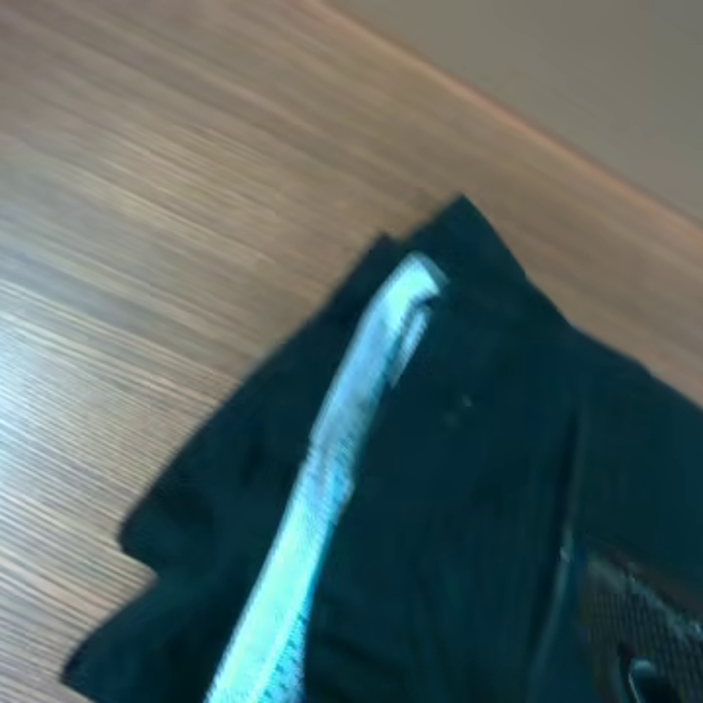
In the pointing direction, the distance still to close between the jaws and the dark fabric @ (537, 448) is 20 centimetres.
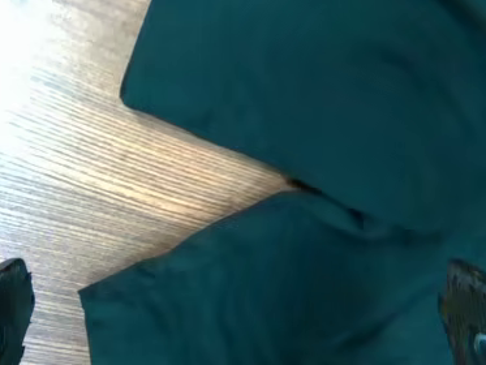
In the pointing direction, the distance still to close between the jaws and the dark fabric @ (390, 43) is 25 centimetres.
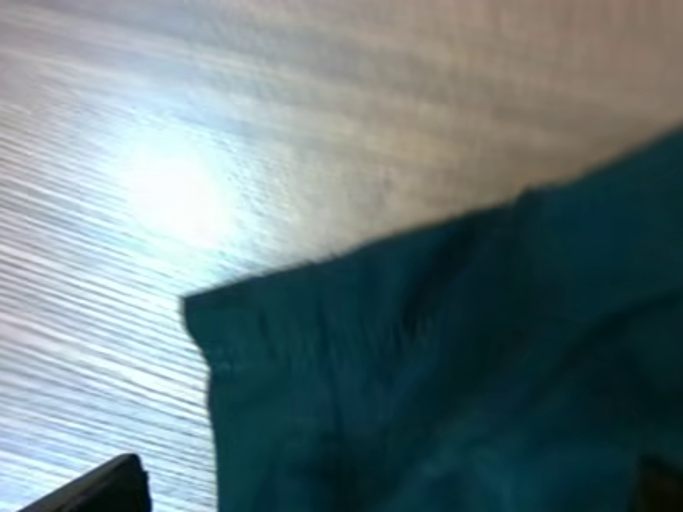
In the pointing direction, the distance still to close between the jaws and the dark fabric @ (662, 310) is 10 centimetres.
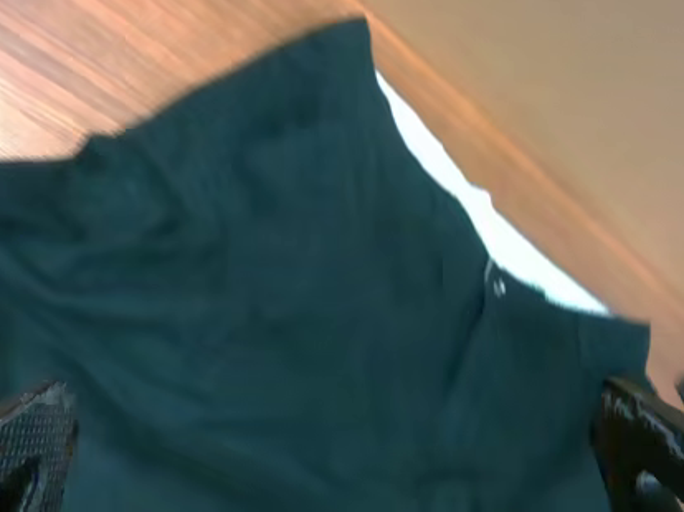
In the pointing direction, the distance still to close between the jaws and the dark fabric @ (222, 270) is 21 centimetres.
